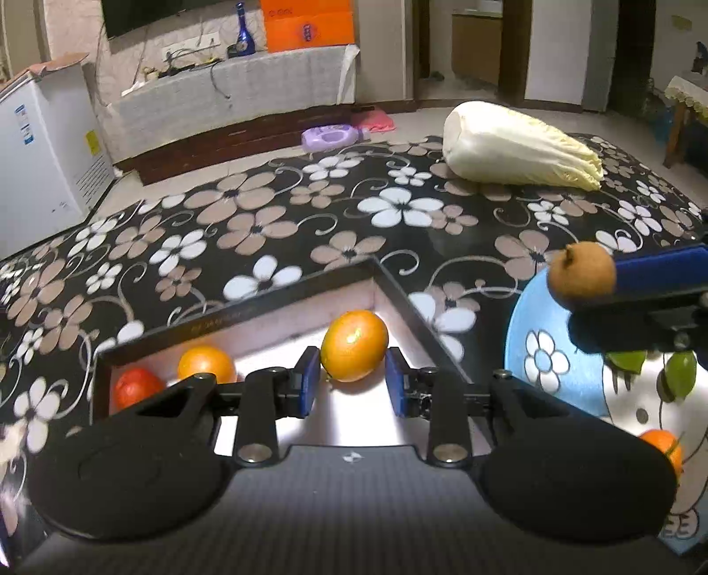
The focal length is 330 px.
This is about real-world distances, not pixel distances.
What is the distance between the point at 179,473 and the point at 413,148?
0.42 m

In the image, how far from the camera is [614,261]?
0.09 meters

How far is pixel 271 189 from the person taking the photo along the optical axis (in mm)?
339

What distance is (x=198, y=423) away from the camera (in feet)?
0.22

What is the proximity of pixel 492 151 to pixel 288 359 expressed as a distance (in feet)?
0.83

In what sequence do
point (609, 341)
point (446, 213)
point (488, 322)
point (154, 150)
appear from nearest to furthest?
point (609, 341) → point (488, 322) → point (446, 213) → point (154, 150)

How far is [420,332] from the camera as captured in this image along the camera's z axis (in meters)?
0.15

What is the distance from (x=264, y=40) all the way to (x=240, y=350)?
1832mm

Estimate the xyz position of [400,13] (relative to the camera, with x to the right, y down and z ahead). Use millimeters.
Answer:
(279, -1581, 1489)

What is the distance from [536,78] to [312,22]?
189.2 centimetres

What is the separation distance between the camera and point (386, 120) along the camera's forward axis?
67.51 inches

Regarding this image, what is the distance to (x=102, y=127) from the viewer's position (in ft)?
4.55

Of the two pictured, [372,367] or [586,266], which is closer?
[586,266]

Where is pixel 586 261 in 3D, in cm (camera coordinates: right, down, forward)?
(7.3, -0.5, 8.5)

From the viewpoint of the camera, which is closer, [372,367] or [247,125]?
[372,367]

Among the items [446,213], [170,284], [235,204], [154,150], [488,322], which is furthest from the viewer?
[154,150]

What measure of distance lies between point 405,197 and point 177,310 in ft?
0.74

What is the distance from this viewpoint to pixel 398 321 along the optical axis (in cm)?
17.4

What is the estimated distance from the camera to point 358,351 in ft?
0.49

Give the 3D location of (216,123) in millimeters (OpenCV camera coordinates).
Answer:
(-654, -739, 1363)

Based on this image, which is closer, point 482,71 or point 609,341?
point 609,341

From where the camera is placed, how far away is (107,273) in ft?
0.85
